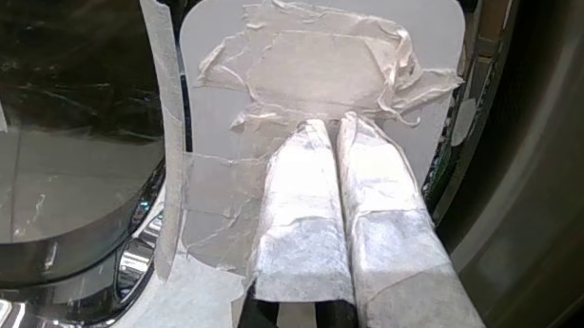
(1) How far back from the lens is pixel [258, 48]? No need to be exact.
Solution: 128mm
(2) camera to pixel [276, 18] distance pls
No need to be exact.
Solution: 124mm
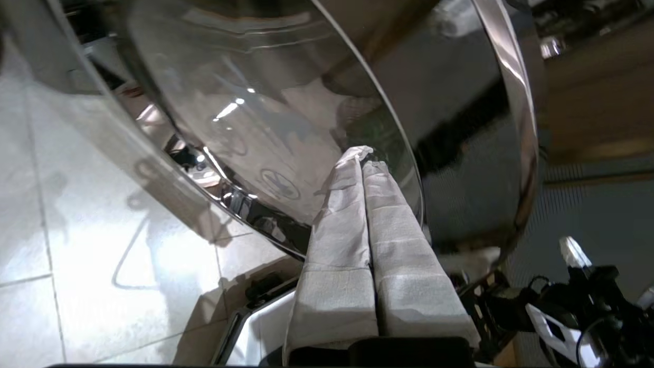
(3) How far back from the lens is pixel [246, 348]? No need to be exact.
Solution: 668mm
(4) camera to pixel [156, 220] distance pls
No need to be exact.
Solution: 853mm
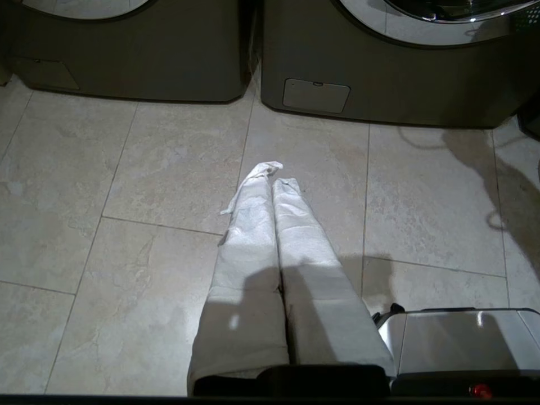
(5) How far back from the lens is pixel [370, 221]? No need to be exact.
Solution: 959mm
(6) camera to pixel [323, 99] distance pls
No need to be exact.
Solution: 993mm
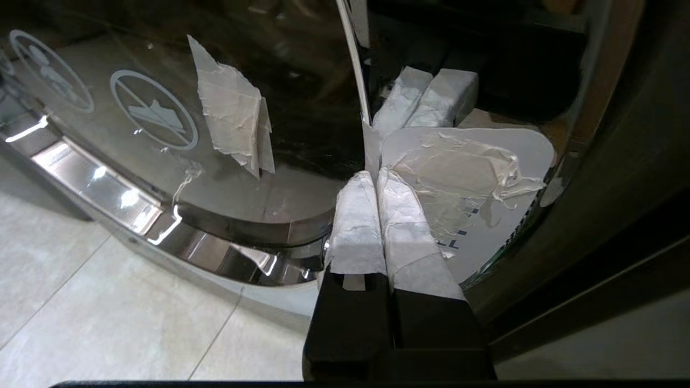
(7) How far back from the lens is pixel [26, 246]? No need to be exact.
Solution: 762mm
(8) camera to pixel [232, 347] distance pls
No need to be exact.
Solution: 665mm
